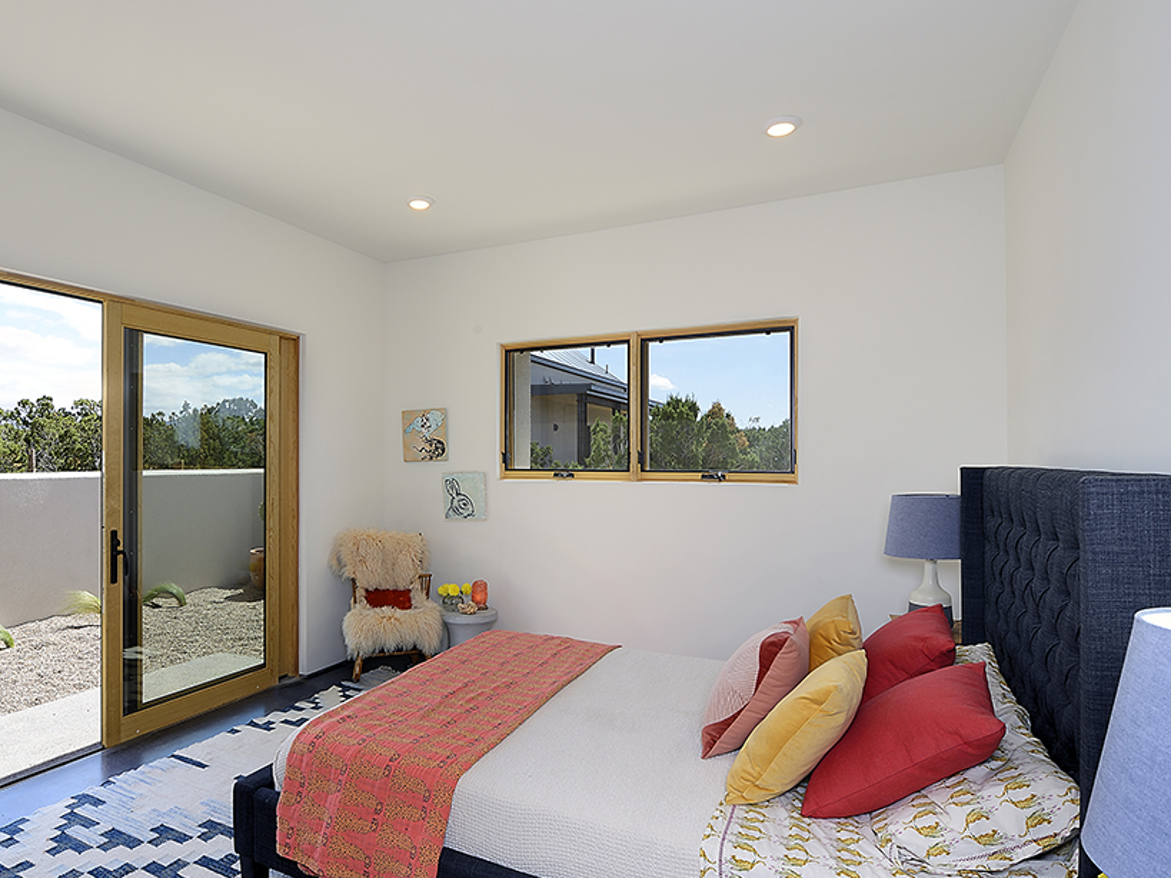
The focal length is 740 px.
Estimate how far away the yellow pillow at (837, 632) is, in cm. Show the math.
Edges: (851, 596), (810, 670)
Actual size ≈ 29.3 cm
Size in the image = √((851 − 810)² + (670 − 596)²) = 85 px
Distance from the camera = focal length × actual size / size in the image = 740 × 29.3 / 85 = 255.1 cm
